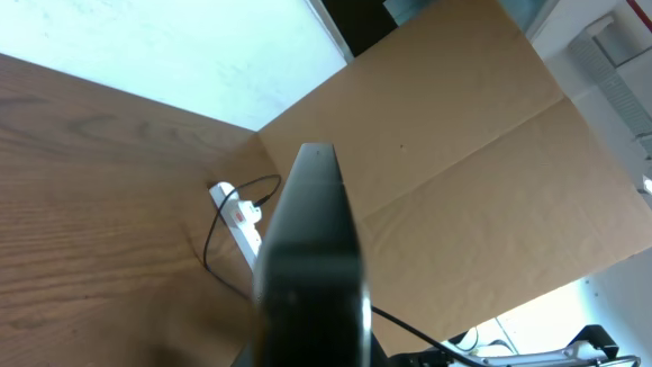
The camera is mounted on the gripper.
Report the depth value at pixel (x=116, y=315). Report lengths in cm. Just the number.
40.5
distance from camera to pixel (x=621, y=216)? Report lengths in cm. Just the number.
89.3
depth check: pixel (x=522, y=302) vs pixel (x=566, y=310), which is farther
pixel (x=566, y=310)
